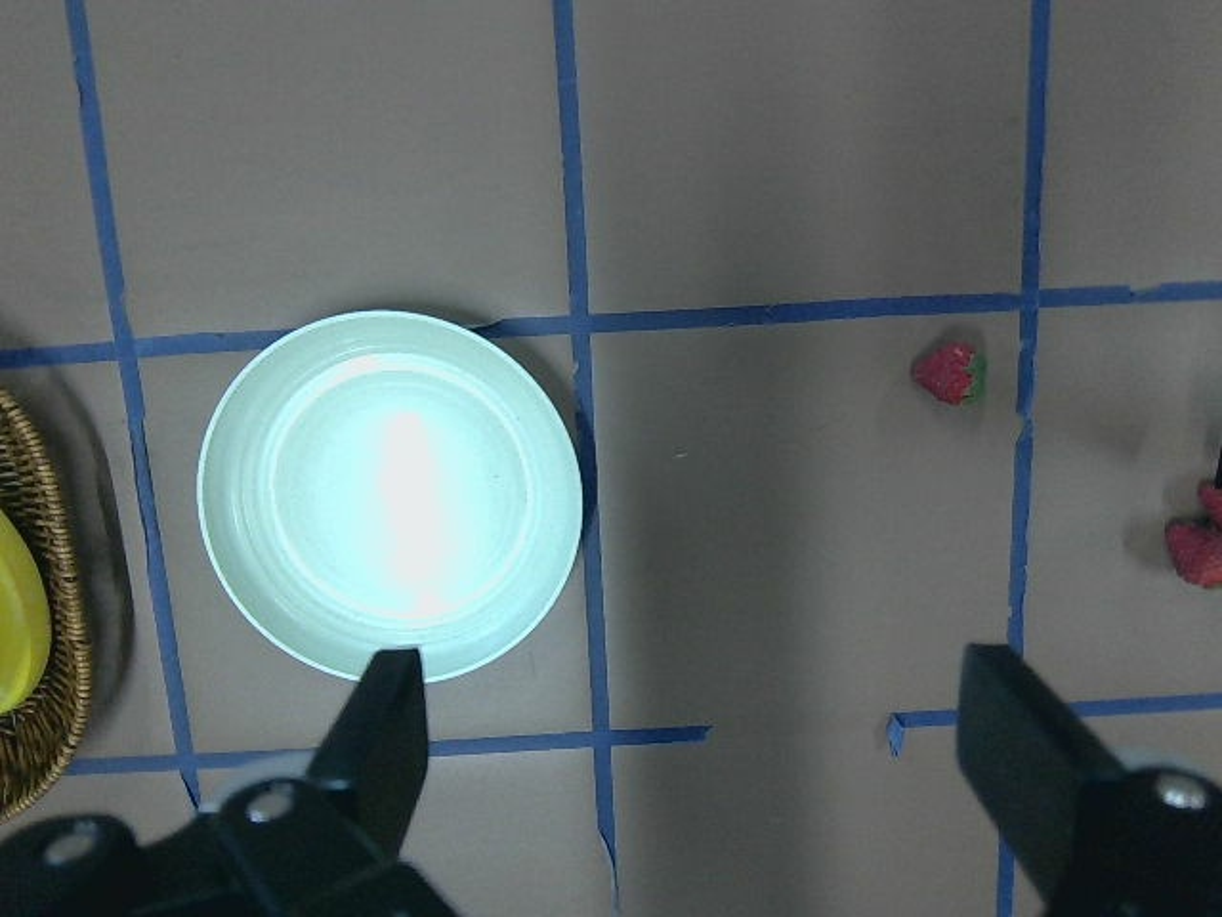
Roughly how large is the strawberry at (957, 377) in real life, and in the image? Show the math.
Actual size ≈ 3.2 cm
Edges: (932, 352), (977, 396)
Size in pixels = √((977 − 932)² + (396 − 352)²) = 63 px
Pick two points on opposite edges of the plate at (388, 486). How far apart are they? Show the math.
Actual size ≈ 19.7 cm
Edges: (197, 487), (580, 504)
Size in pixels = √((580 − 197)² + (504 − 487)²) = 383 px
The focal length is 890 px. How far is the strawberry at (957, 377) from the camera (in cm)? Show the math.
Depth = focal length × actual size ÷ size in pixels = 890 × 3.2 ÷ 63 = 45.2 cm
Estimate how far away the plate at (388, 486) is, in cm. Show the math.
Depth = focal length × actual size ÷ size in pixels = 890 × 19.7 ÷ 383 = 45.8 cm
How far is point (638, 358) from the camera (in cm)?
47.4
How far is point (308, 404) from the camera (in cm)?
46.5
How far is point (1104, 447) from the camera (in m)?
0.491
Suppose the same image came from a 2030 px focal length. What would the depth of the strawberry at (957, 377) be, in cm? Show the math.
Depth = focal length × actual size ÷ size in pixels = 2030 × 3.2 ÷ 63 = 103.1 cm
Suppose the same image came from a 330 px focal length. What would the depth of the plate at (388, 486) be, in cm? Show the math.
Depth = focal length × actual size ÷ size in pixels = 330 × 19.7 ÷ 383 = 17.0 cm
